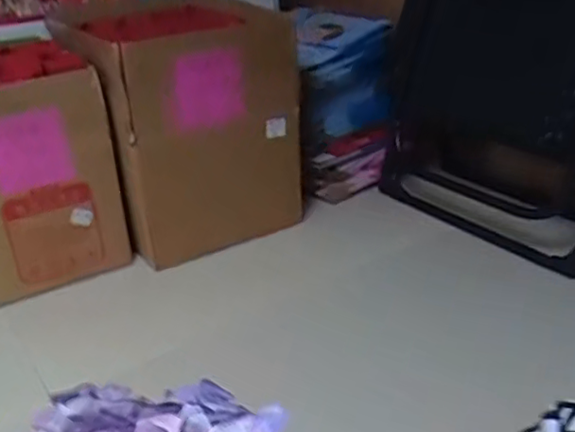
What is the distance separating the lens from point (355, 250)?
1.610 metres

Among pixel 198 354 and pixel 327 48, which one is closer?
pixel 327 48

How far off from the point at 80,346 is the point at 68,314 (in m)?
0.085

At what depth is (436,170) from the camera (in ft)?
5.745

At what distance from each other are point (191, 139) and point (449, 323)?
828 millimetres

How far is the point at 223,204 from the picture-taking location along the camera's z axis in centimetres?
168.9

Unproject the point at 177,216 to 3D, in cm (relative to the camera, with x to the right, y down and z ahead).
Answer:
(-29.0, 0.1, 165.3)

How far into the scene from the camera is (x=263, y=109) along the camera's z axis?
4.553 feet

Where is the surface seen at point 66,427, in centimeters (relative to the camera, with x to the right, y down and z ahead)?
(-23.2, 22.2, 65.6)

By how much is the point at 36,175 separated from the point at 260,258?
1.753ft

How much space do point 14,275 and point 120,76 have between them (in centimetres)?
48.6

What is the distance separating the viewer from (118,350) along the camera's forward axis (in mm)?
1527

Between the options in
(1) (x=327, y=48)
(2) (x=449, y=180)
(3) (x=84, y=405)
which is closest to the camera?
(3) (x=84, y=405)

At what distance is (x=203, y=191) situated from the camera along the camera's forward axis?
1.613 metres

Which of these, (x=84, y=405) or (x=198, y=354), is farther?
(x=198, y=354)

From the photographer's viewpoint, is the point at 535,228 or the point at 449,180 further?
the point at 449,180

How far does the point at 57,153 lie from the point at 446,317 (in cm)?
104.9

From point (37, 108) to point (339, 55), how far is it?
0.642m

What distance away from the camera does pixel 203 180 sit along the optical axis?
158.2 centimetres

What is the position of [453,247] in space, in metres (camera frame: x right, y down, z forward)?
(0.409, 0.078, 1.566)

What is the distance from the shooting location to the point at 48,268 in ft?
4.521

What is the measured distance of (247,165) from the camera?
158.2 cm

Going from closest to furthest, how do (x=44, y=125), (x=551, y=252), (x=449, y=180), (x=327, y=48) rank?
(x=44, y=125)
(x=327, y=48)
(x=551, y=252)
(x=449, y=180)
